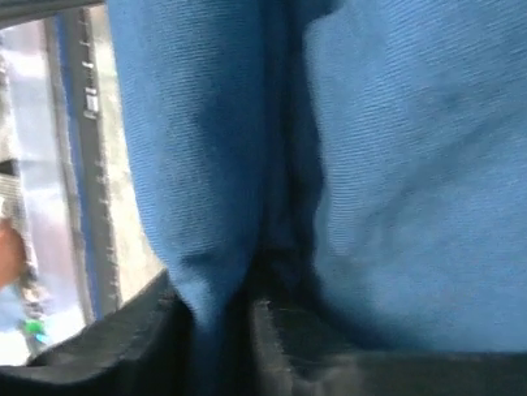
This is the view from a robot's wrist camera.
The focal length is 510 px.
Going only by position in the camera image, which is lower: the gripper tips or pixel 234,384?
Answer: Pixel 234,384
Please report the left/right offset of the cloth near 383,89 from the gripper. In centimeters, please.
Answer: Right 3.1 centimeters
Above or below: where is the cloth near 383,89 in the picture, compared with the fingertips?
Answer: Above
